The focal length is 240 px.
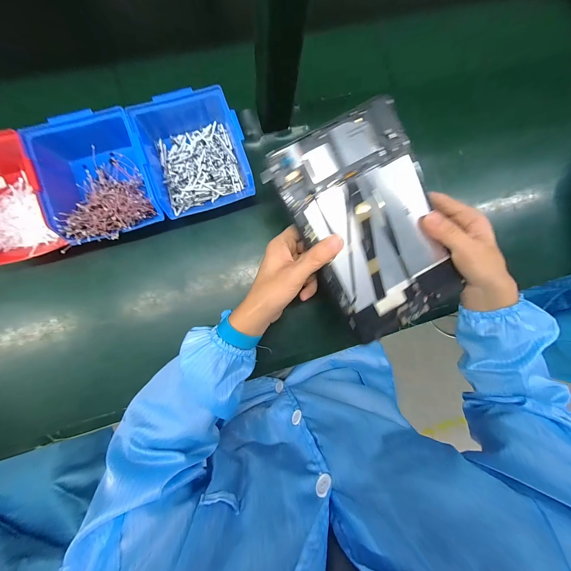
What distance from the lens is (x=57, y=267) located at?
341 mm

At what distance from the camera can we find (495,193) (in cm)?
41.9

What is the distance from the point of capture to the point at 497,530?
0.596 feet

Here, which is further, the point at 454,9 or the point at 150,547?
the point at 454,9

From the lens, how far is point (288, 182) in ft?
0.84

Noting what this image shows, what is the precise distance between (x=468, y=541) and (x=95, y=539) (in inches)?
13.17

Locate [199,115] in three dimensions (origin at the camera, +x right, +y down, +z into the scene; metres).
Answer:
(-0.126, -0.248, 0.352)

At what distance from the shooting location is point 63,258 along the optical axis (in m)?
0.33

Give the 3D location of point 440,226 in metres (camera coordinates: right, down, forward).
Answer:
(0.173, -0.066, 0.270)

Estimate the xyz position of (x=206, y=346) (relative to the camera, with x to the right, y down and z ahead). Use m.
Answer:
(-0.091, 0.070, 0.277)

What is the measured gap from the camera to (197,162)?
0.35m

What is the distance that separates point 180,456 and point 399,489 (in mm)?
232

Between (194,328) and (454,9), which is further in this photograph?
(454,9)

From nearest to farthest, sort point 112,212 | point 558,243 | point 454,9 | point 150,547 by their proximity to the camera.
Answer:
1. point 150,547
2. point 112,212
3. point 558,243
4. point 454,9

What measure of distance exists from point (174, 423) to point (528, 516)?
32.5cm

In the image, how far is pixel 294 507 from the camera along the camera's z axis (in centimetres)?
22.9

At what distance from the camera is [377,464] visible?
25.9 cm

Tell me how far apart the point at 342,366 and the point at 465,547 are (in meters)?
0.31

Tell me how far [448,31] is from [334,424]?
31.08 inches

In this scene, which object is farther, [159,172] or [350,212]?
[159,172]

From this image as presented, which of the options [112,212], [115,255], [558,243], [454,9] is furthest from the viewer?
[454,9]

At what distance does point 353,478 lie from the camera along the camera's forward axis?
242 mm

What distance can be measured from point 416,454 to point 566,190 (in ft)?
1.77
